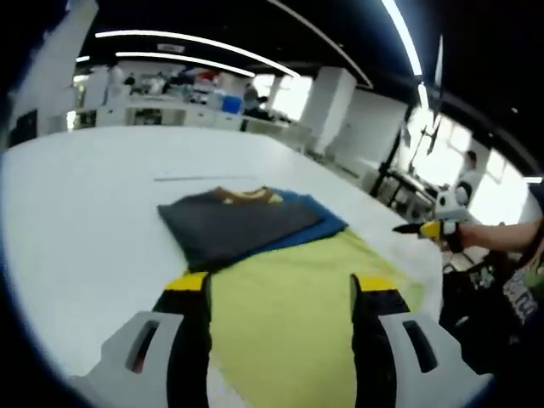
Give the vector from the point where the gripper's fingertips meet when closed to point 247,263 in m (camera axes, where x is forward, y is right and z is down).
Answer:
(0.098, -0.039, 0.034)

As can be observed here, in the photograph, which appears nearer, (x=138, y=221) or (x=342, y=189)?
(x=138, y=221)

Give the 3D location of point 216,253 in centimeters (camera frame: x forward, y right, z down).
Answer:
(20.0, -7.6, 6.5)

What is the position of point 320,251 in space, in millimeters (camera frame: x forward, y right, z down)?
(291, 68, 88)

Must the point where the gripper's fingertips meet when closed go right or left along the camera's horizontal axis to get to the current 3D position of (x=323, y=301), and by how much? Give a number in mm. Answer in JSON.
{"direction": "right", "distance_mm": 59}

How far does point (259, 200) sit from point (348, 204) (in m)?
0.298

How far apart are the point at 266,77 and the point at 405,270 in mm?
6491

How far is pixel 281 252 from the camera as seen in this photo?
262mm

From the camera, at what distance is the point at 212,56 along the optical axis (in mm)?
4090

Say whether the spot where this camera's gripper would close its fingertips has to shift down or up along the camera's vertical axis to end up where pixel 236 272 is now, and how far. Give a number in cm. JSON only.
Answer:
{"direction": "down", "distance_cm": 3.9}

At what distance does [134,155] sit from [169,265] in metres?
0.400

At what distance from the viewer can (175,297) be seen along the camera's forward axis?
0.071 m

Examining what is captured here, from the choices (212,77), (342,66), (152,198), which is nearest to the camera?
(152,198)

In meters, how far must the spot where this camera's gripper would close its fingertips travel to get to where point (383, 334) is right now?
0.089

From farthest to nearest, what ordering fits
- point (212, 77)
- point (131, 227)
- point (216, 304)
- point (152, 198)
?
point (212, 77), point (152, 198), point (131, 227), point (216, 304)

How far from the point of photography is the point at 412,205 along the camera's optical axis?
67.32 inches

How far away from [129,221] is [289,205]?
31.3 centimetres

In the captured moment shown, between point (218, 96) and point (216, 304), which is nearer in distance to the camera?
point (216, 304)

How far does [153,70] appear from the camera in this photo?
10.994ft

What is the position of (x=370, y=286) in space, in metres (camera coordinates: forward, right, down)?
(0.085, 0.051, 0.049)

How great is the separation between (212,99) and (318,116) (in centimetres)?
252.5

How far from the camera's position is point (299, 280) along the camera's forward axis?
22.2 cm

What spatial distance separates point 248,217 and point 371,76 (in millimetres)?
4804

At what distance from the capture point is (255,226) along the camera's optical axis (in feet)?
0.953

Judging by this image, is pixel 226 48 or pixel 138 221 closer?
pixel 138 221

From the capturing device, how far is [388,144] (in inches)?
148.31

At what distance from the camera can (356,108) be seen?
4.193 meters
